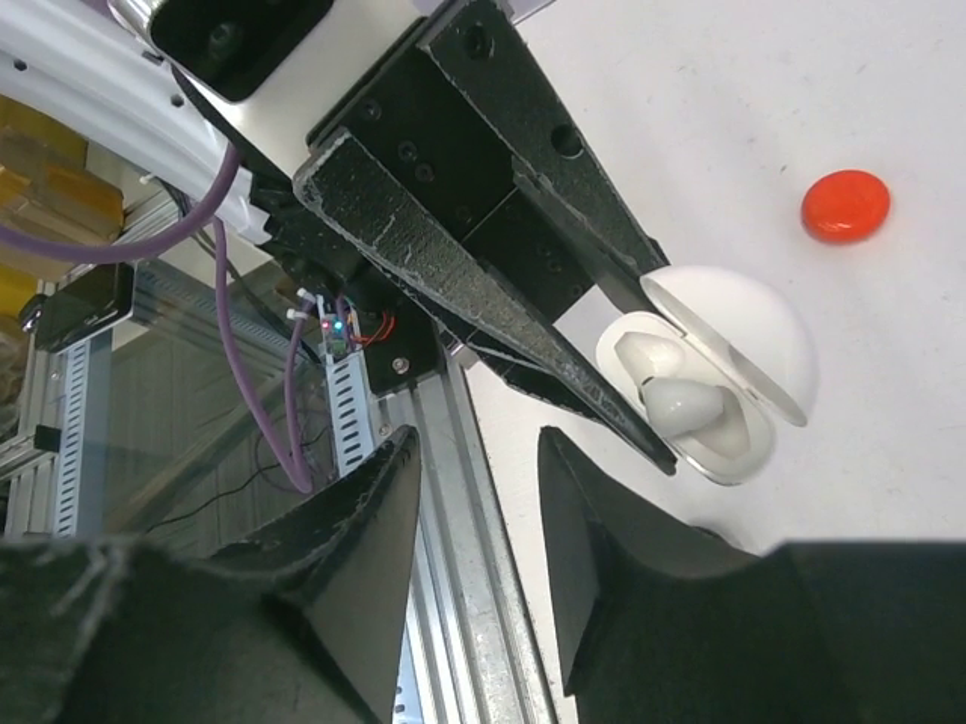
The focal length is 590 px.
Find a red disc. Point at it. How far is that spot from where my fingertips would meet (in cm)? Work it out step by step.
Where the fingertips would meet: pixel (479, 435), depth ≈ 14.9 cm
Red disc: pixel (847, 204), depth ≈ 36.7 cm
Ahead = object depth - fingertip depth = 36.7 - 14.9 = 21.8 cm
Right of the fingertips ≈ 23.0 cm
Down from the fingertips ≈ -12.0 cm
Distance = √(ahead² + right² + down²) = √(21.8² + 23.0² + (-12.0)²) = 33.9 cm
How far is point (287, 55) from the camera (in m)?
0.15
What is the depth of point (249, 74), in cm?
14.9
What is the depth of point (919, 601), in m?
0.03
